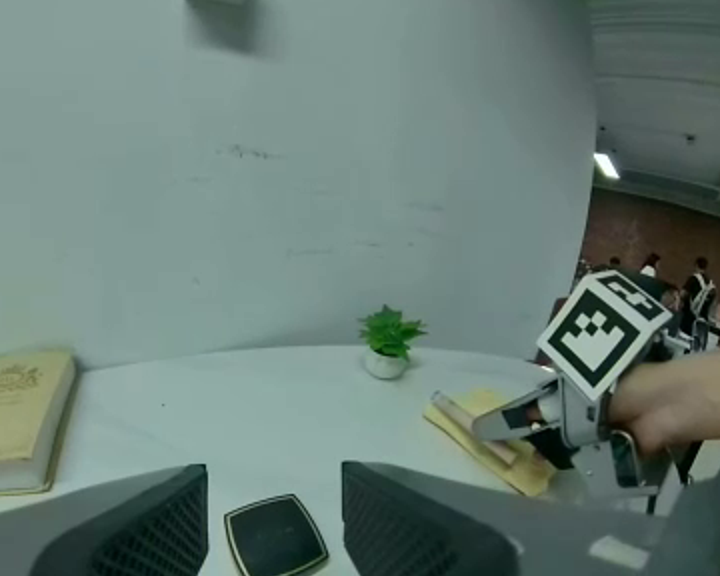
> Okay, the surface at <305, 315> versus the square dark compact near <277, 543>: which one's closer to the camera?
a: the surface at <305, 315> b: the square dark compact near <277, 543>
b
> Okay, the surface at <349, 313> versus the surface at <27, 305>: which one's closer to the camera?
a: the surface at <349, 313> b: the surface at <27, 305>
b
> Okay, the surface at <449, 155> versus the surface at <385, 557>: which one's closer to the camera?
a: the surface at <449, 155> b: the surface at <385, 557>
b
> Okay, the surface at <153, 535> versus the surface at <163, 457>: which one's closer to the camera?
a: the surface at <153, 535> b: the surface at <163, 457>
a
